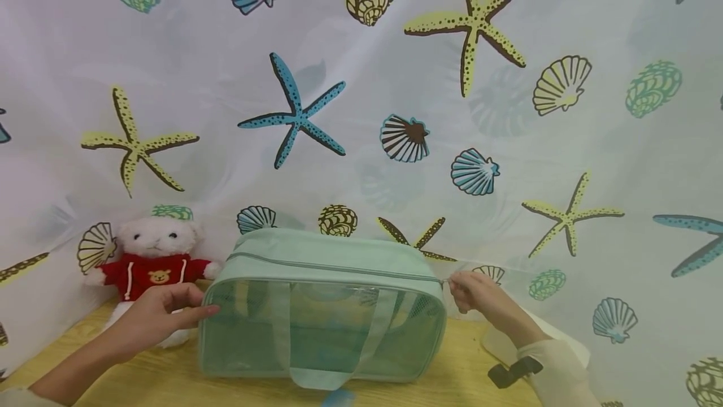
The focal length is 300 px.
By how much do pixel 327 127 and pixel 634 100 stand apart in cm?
54.0

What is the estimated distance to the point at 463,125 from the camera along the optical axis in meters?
0.53

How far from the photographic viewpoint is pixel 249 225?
65.1 centimetres

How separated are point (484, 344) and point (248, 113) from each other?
2.400ft

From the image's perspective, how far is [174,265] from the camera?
59.6 centimetres

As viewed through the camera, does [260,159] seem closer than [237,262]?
No

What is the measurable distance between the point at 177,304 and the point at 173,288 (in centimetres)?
3.2

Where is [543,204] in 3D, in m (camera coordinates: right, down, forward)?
(0.329, 0.006, 0.610)

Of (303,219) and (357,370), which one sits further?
(303,219)

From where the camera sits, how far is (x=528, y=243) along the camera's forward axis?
0.65 m

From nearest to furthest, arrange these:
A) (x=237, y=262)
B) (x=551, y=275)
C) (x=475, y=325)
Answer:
(x=237, y=262) → (x=551, y=275) → (x=475, y=325)

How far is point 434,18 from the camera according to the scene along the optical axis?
45.6 cm

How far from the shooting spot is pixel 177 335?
20.03 inches

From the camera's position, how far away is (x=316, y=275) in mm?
413

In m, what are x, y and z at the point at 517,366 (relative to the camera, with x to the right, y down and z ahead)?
(0.185, 0.249, 0.408)

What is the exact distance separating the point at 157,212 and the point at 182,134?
20.7 centimetres

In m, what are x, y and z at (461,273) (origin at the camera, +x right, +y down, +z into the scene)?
(0.135, 0.136, 0.512)

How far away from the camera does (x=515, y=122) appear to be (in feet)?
1.76

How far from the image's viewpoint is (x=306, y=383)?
0.46 m

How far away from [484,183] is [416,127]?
0.594 ft

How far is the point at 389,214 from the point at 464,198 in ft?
0.51

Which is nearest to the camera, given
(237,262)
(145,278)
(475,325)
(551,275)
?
(237,262)
